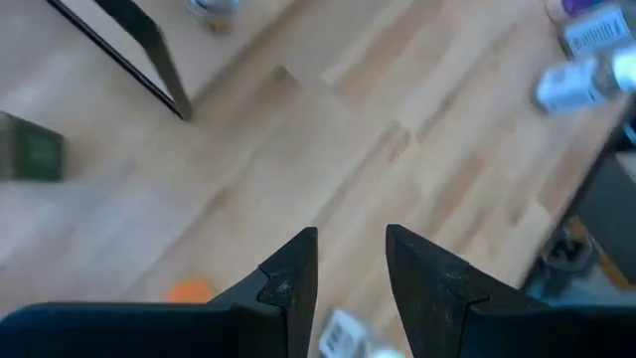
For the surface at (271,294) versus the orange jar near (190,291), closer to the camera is the surface at (271,294).
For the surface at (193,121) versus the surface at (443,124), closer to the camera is the surface at (193,121).
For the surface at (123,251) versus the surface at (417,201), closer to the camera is the surface at (123,251).
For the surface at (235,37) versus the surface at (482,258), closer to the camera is the surface at (235,37).
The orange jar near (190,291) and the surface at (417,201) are 26.1 cm apart.
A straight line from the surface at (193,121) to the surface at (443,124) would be 28.4 cm long.
